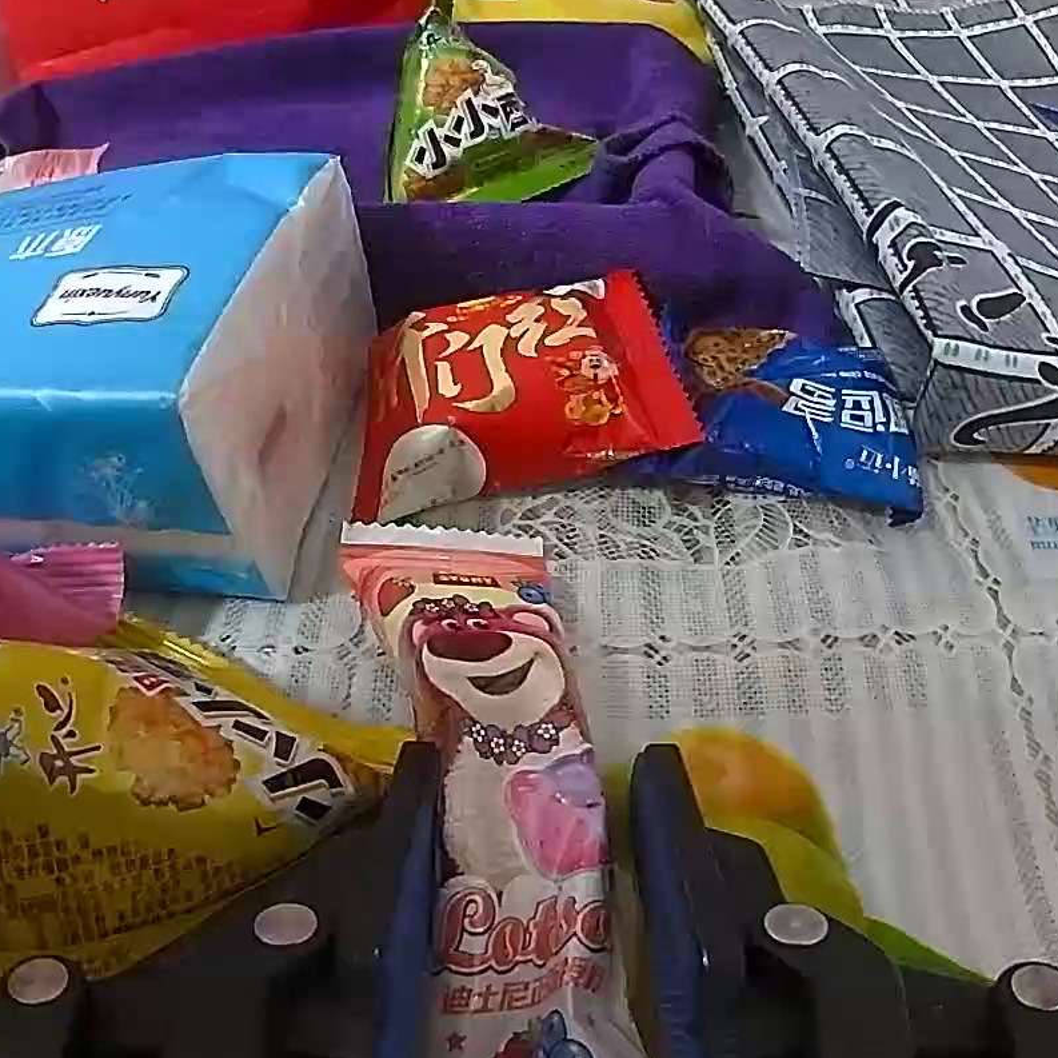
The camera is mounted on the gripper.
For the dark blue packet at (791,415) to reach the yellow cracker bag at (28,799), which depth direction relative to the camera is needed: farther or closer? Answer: closer
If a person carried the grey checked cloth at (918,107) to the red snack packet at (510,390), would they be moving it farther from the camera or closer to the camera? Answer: closer
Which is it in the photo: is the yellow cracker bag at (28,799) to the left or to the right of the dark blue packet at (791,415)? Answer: left
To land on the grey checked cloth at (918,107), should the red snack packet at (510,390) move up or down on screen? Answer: up
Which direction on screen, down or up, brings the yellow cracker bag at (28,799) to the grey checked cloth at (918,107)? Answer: up
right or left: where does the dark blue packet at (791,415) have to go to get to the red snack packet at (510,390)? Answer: left
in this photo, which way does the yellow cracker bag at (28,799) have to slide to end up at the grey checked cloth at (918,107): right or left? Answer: right
